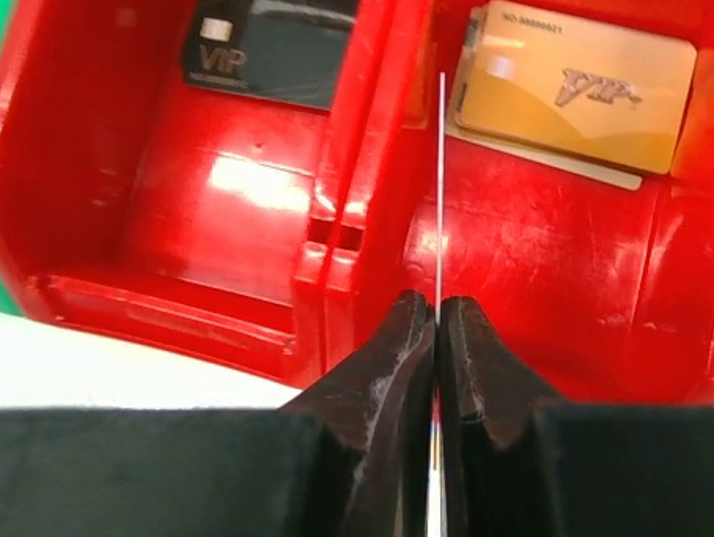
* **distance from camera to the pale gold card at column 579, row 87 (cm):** 24
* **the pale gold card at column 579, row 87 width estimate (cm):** 5
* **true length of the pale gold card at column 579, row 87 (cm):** 9
